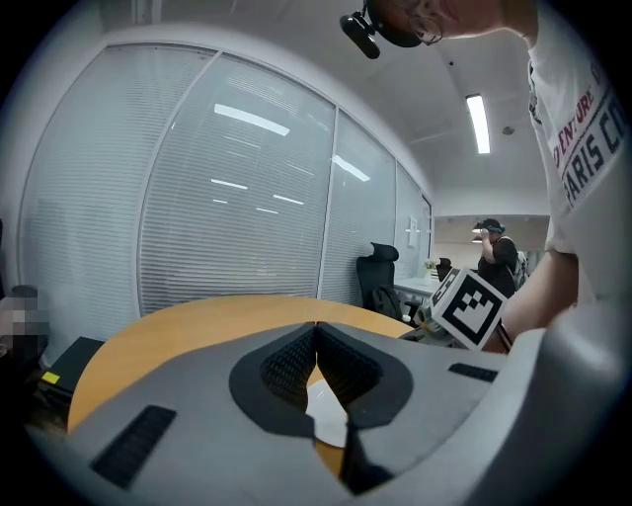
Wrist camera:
**At what distance from the camera does pixel <271, 322> appear in feet?**
1.7 feet

**Which has the lower depth value, pixel <401, 290> or pixel <420, 161>?**
pixel <401, 290>

**Which is nearest the camera out of pixel <451, 249> and pixel <381, 258>?**
pixel <381, 258>

**Between pixel <420, 161> and pixel <401, 290>, how far is it in feet?**
8.8 feet

